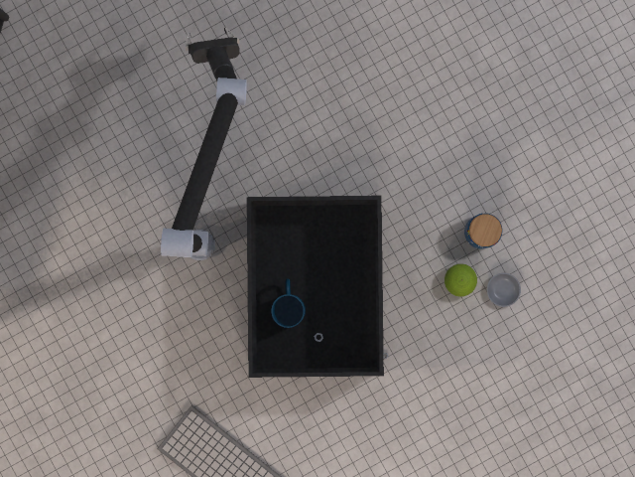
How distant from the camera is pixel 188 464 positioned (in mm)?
3815

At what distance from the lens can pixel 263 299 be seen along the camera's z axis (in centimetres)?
384.0

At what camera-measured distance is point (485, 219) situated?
3.732 metres

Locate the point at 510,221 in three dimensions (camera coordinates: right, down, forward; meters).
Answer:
(0.454, -0.041, 3.844)

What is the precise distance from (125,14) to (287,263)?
0.704m

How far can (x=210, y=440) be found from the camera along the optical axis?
12.522 ft

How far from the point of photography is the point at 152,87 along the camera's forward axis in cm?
386.1

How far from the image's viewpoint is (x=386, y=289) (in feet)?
12.603

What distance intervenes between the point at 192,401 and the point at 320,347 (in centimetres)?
32.7

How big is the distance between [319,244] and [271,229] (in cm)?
12.0

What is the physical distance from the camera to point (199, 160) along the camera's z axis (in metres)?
3.358

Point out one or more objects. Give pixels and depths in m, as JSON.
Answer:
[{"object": "jar", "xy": [483, 231], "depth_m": 3.731}]

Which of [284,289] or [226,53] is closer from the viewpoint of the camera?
[226,53]

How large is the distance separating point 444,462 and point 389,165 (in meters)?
0.708

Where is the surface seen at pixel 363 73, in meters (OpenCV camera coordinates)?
(0.109, -0.390, 3.858)

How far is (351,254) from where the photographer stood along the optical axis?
3.842 meters

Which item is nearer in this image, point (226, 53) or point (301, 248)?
point (226, 53)
